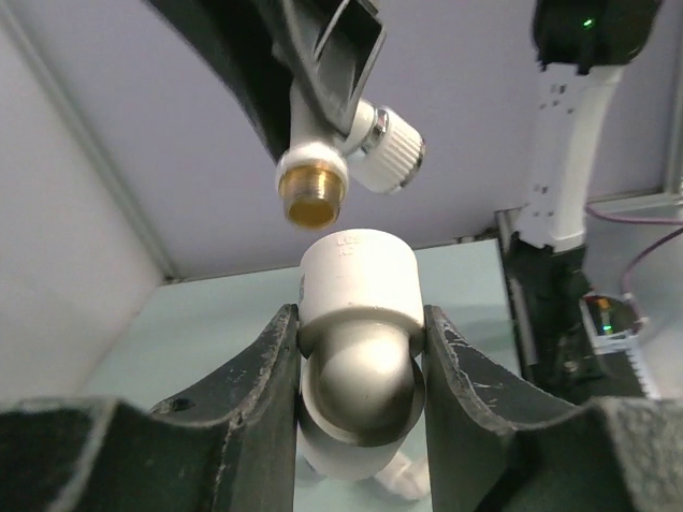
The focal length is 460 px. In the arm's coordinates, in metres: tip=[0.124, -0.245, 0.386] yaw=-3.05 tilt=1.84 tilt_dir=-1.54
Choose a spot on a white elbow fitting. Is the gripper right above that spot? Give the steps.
White elbow fitting: pixel (361, 301)
Spot straight below the gripper: (368, 313)
Gap right in the image ≈ 0.004 m
Gap up in the image ≈ -0.019 m, after correcting for the viewing angle (in raw pixels, the point is above the landing spot)
Image right, in the arm's axes = (cos(yaw), sin(yaw)) = (cos(-3.05), sin(-3.05)) = (-0.996, -0.091)
Image up, in the arm's axes = (-sin(yaw), cos(yaw)) = (0.091, -0.996)
Move = gap right · image right + gap up · image up = 0.004 · (-0.996, -0.091) + (-0.019) · (0.091, -0.996) = (-0.006, 0.019) m
Goal = tip + move = (0.124, -0.245) + (-0.006, 0.019) = (0.118, -0.226) m
Distance to move = √((-0.006)² + 0.019²) = 0.01992 m
Lined up (within 0.02 m)? 0.01992 < 0.02, so yes
